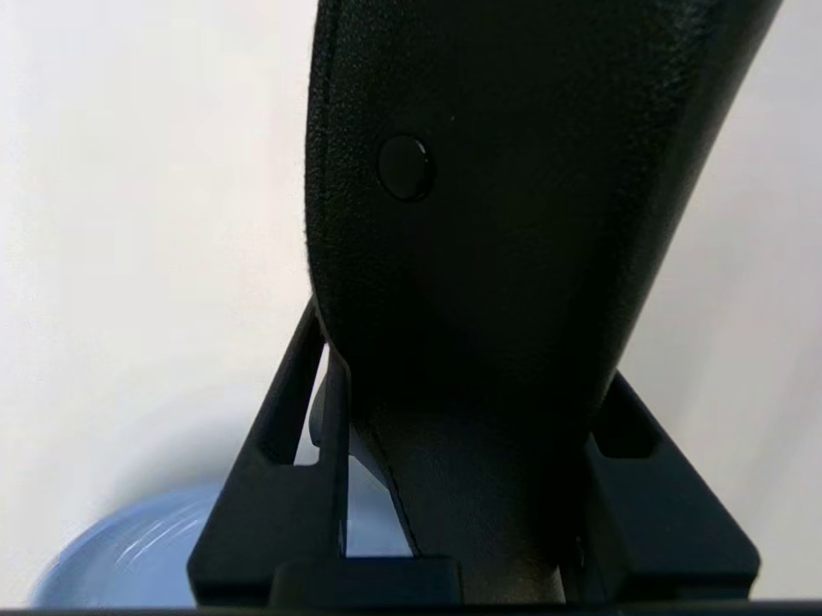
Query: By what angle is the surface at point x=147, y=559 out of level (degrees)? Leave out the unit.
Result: 16
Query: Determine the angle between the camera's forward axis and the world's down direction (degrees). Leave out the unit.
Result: 18
